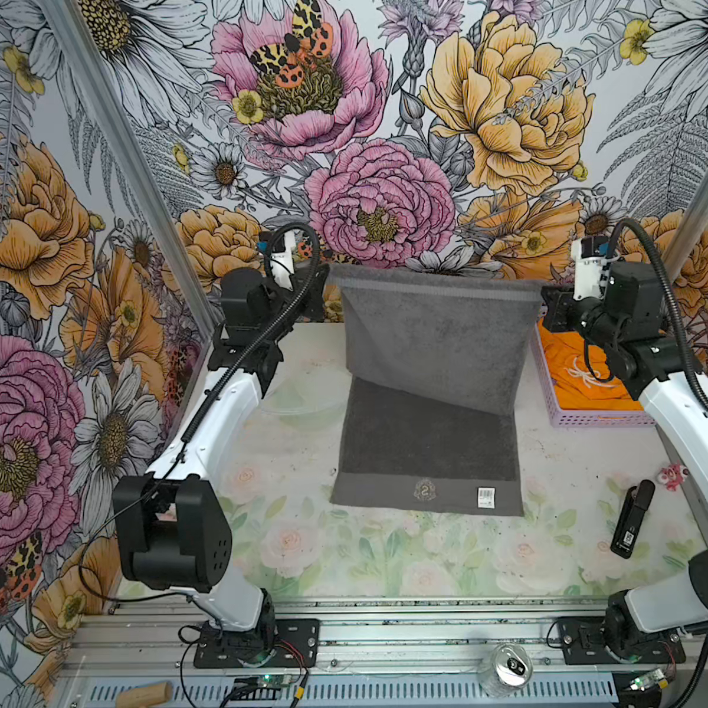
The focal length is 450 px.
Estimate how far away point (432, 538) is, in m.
0.872
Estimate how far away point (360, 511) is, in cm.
90.2
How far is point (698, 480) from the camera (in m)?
0.488
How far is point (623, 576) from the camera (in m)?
0.829
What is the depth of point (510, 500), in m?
0.918
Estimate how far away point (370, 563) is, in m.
0.841
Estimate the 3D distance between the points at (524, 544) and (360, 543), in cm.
31.6
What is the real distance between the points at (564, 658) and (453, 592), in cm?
20.4
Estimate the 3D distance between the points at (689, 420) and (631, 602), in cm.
32.8
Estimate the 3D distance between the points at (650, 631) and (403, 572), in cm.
40.1
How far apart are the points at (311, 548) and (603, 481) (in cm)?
62.0
